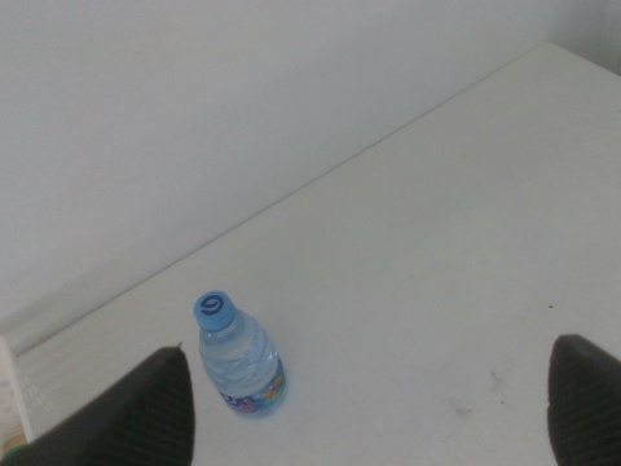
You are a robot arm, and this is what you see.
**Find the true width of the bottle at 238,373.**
6.2cm

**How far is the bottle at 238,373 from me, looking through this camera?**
52.0cm

